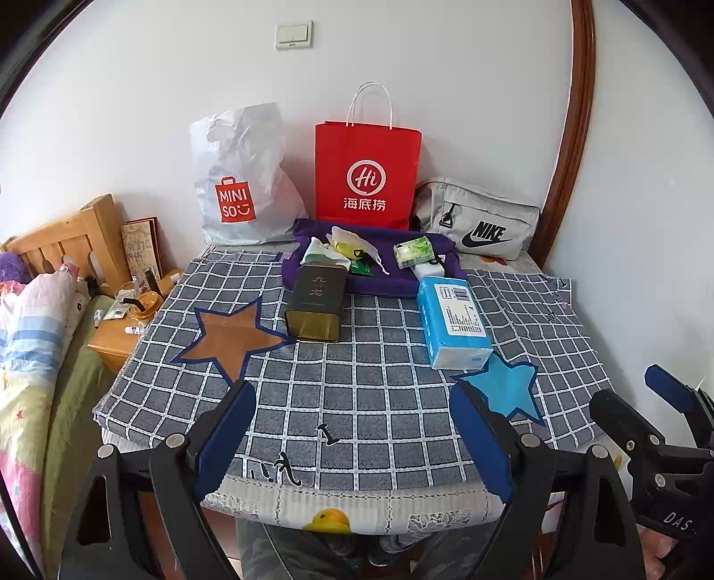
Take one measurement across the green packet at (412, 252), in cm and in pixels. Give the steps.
Real size ~ 7.9 cm
Edges: (395, 258), (432, 246)
Apparent size = sqrt((432 - 395)**2 + (258 - 246)**2) = 39 px
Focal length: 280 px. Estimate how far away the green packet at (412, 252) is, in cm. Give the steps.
Distance = focal length * real size / apparent size = 280 * 7.9 / 39 = 56.7 cm
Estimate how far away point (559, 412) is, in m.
0.325
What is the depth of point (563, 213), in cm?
63.6
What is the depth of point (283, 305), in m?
0.459
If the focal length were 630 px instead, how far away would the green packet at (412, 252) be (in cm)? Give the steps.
Distance = focal length * real size / apparent size = 630 * 7.9 / 39 = 127.6 cm
